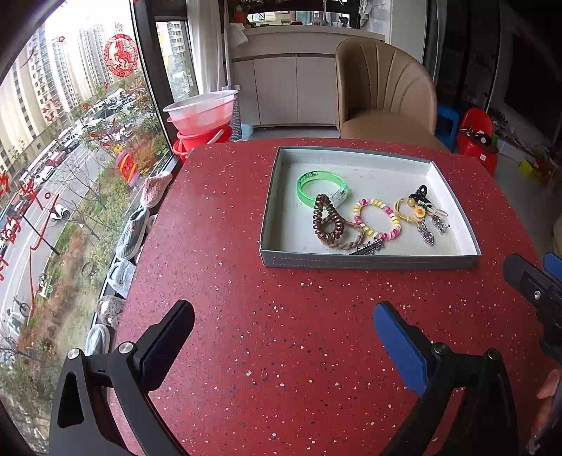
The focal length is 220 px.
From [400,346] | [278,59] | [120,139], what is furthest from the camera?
[278,59]

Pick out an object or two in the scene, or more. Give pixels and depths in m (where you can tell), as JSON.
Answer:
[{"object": "brown coil hair tie", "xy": [327, 221]}, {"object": "tan chair", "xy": [386, 91], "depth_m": 0.799}, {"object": "silver clip", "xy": [367, 249]}, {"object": "yellow flower hair tie", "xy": [413, 210]}, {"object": "green bangle", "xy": [321, 184]}]

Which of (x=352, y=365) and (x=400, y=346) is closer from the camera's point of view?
(x=400, y=346)

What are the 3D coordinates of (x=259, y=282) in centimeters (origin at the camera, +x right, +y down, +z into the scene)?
(-2.8, 4.9, 23.9)

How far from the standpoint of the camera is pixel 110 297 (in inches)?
21.32

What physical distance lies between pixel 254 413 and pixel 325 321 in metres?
0.120

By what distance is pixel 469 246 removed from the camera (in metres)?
0.223

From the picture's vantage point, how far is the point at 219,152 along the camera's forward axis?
16.43 inches

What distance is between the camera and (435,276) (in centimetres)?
22.7

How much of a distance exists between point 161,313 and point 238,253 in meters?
0.123

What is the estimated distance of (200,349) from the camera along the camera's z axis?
7.64 inches

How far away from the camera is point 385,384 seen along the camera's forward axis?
162mm

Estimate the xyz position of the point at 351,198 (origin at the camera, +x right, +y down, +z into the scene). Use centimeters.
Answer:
(10.0, -6.1, 30.5)

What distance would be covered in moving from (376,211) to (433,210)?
103 mm

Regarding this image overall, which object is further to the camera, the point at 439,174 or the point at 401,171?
the point at 401,171

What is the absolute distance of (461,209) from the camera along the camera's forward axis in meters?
0.246

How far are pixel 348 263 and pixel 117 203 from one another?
0.962m

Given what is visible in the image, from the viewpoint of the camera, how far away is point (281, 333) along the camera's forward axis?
204 mm
